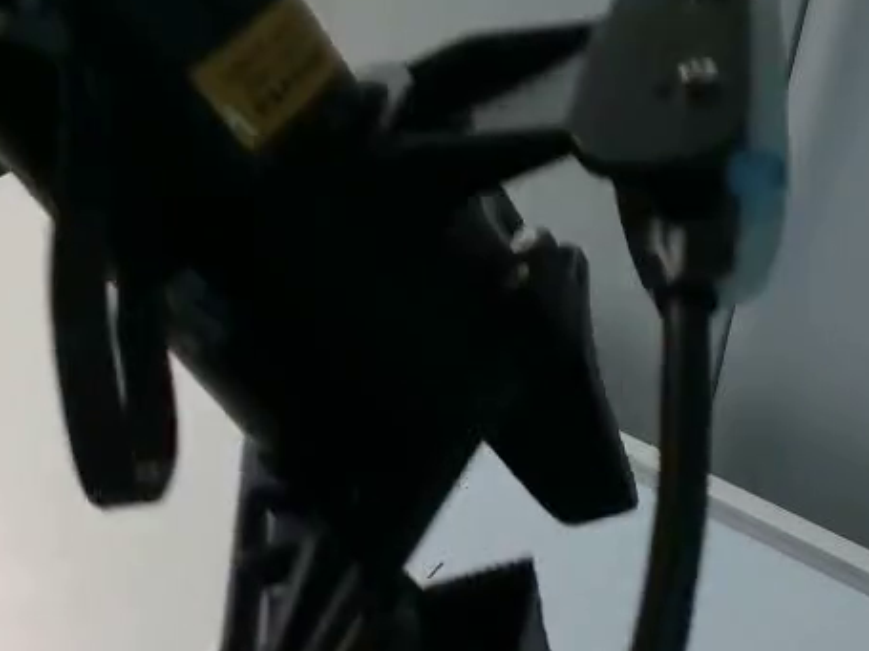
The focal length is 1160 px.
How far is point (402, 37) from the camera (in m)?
0.838
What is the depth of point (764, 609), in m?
0.674
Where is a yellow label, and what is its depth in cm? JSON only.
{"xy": [258, 65], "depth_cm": 16.9}
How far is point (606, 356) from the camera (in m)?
0.872
